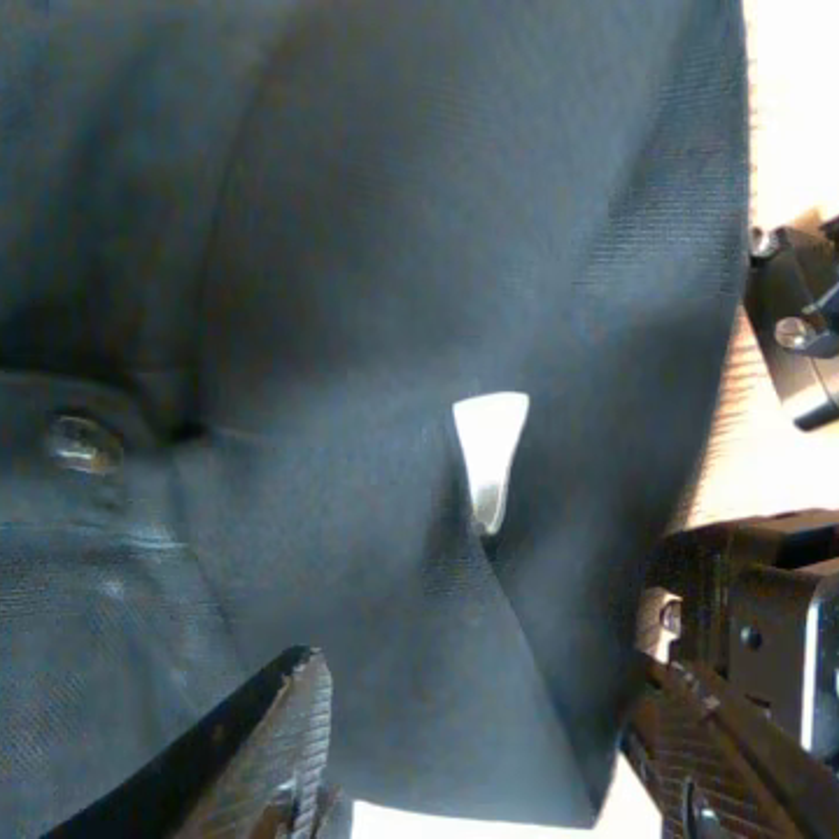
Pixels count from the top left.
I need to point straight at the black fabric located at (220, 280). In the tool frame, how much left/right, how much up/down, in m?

0.062 to the left / 0.026 up

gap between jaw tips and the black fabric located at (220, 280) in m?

0.117

